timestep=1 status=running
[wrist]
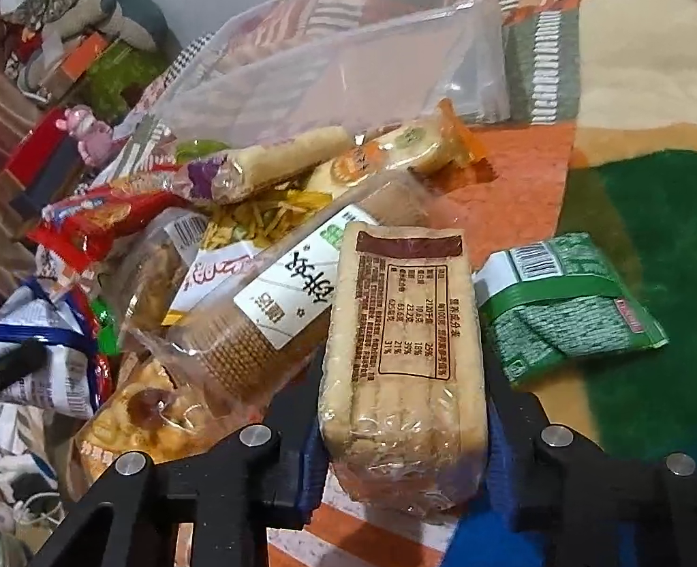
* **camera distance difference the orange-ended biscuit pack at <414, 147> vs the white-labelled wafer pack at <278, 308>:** 0.054 m
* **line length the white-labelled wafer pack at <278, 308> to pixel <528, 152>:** 0.146 m
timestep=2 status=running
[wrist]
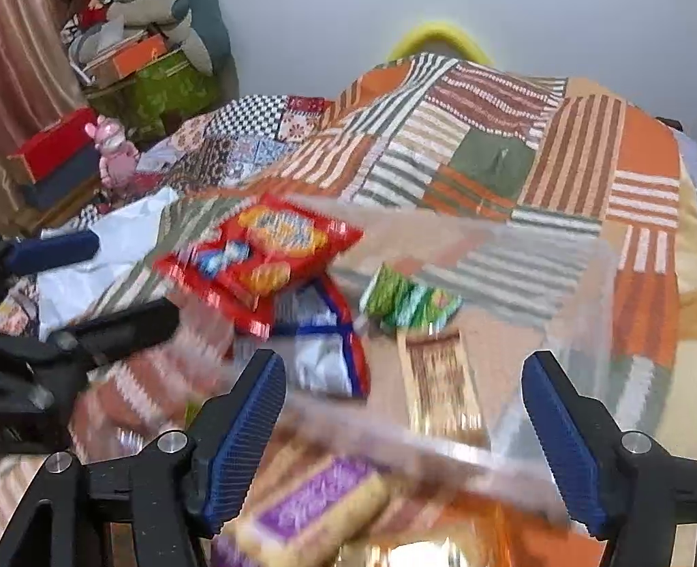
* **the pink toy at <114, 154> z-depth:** 0.964 m
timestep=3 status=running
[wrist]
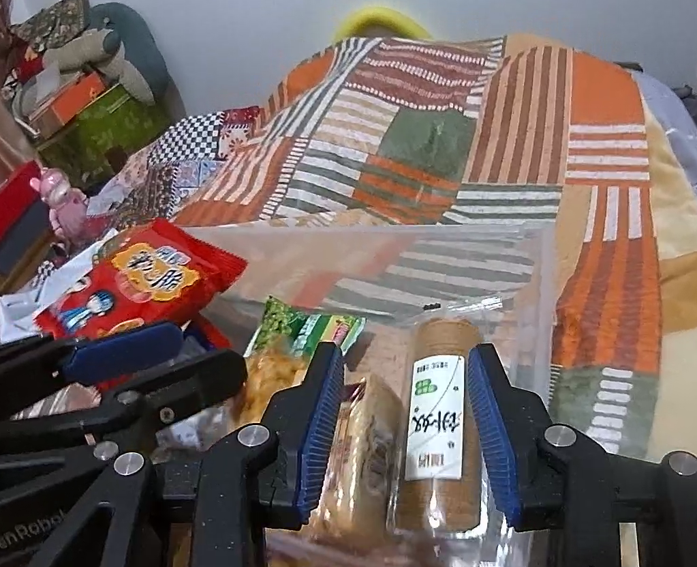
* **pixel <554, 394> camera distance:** 0.189 m
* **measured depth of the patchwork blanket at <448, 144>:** 0.494 m
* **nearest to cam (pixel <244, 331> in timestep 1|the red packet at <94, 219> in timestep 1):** Pixel <244, 331> in timestep 1
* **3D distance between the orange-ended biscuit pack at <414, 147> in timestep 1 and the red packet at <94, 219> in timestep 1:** 0.171 m
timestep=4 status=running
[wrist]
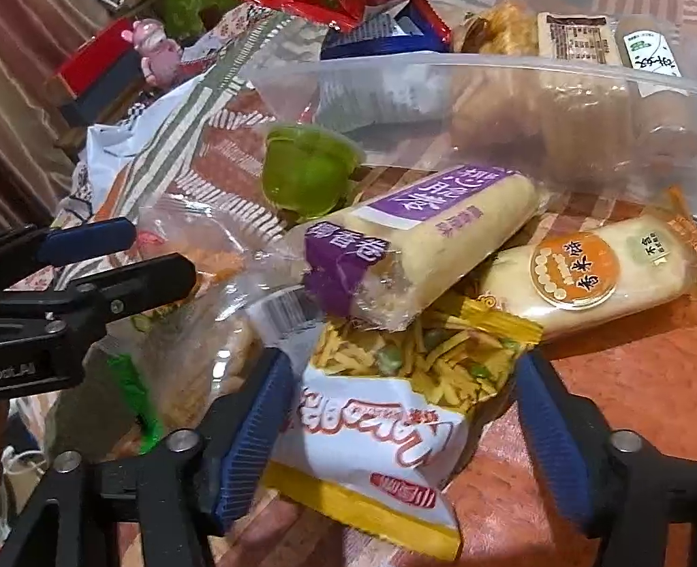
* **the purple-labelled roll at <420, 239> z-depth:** 0.107 m
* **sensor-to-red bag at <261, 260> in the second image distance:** 0.257 m
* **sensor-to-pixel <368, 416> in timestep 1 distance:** 0.088 m
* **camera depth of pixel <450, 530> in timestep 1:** 0.111 m
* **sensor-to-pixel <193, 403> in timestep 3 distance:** 0.128 m
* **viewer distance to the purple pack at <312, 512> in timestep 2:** 0.185 m
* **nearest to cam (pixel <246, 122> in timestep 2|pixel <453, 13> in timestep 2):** Pixel <246, 122> in timestep 2
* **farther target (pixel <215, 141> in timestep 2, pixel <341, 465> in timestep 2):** Pixel <215, 141> in timestep 2
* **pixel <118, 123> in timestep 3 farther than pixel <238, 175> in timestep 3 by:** 0.827 m
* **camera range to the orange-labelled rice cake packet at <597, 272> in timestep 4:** 0.118 m
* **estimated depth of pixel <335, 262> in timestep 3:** 0.247 m
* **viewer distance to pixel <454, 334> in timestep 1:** 0.100 m
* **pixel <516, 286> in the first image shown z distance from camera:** 0.130 m
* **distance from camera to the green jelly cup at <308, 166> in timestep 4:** 0.198 m
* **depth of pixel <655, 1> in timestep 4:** 0.164 m
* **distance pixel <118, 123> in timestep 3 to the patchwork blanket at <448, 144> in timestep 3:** 1.401 m
